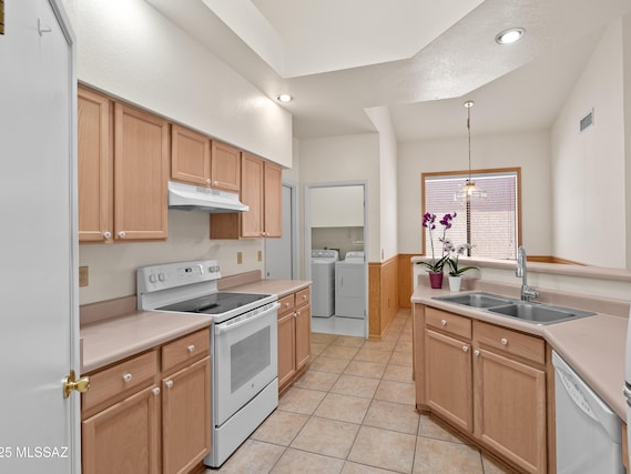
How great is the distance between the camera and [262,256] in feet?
11.7

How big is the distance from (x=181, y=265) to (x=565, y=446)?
2295mm

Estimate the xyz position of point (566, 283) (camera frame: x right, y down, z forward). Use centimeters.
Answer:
(157, 29, 206)

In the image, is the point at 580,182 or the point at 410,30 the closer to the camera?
the point at 410,30

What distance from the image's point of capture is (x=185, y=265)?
8.01ft

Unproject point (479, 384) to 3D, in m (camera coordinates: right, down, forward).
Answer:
(0.97, 0.87, 1.96)

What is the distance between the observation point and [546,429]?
157 centimetres

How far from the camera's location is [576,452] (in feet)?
3.84

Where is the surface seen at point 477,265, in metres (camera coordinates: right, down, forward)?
(1.33, 0.24, 2.71)

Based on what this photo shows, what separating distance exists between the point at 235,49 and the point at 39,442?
2.30m

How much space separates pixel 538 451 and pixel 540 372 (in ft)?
1.27

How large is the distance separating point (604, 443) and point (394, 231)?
4.60 m

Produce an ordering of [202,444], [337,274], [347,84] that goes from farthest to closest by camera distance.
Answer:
[337,274] > [347,84] > [202,444]

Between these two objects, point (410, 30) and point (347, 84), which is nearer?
point (410, 30)

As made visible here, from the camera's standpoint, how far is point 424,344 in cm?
241

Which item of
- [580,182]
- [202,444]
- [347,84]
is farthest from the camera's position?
[580,182]

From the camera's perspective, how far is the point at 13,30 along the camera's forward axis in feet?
2.23

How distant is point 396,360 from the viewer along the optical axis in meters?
3.57

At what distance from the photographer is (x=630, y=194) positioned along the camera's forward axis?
8.73 ft

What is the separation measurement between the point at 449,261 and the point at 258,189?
176 cm

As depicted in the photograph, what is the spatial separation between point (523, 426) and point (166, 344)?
1.83 m

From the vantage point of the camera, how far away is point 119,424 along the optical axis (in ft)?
4.59

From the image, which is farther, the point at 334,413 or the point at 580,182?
the point at 580,182
